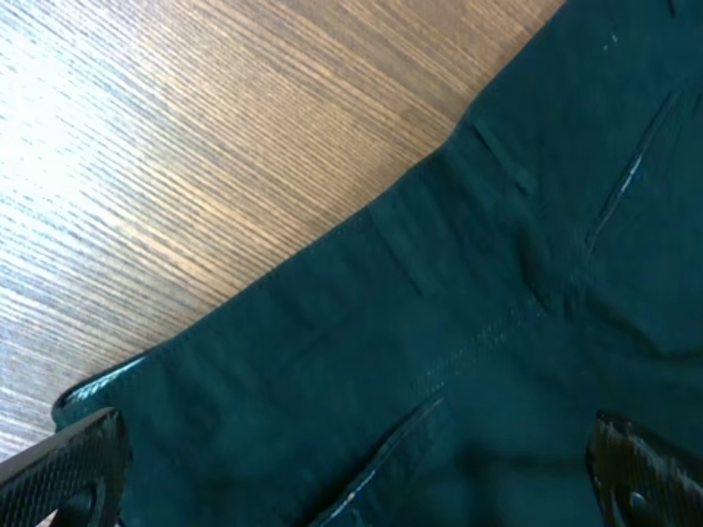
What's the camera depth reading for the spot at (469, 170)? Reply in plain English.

Its depth is about 9.2 in.

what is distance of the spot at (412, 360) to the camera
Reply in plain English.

Approximately 8.9 in.

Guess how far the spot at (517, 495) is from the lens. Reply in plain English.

Roughly 9.4 in from the viewpoint.

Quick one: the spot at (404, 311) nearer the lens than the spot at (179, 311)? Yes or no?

no

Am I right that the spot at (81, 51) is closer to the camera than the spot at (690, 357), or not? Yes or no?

yes

